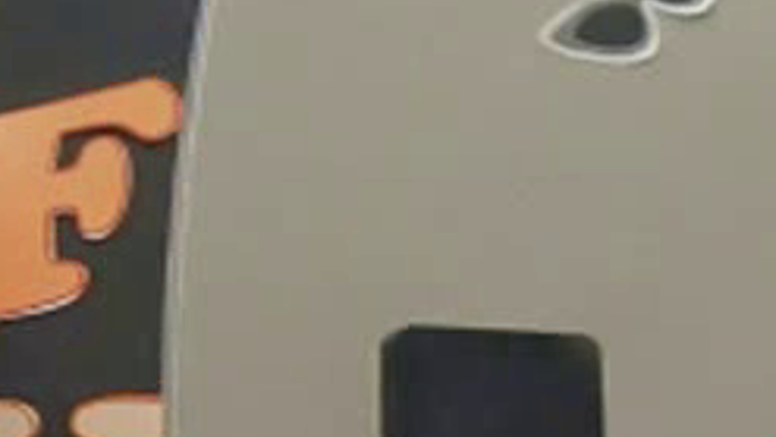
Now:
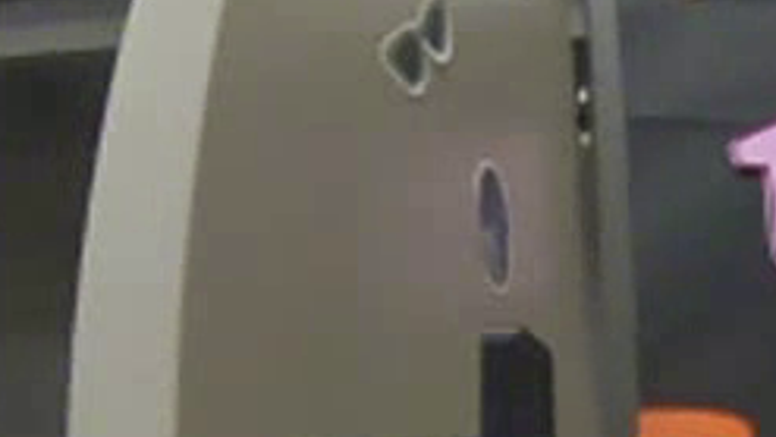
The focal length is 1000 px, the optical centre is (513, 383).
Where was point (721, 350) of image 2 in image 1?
out of view
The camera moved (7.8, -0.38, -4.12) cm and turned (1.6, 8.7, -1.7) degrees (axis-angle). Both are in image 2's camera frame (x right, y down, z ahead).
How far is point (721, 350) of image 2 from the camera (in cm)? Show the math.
In image 1: out of view, so can't triangulate
Depth by eye: about 42.7 cm
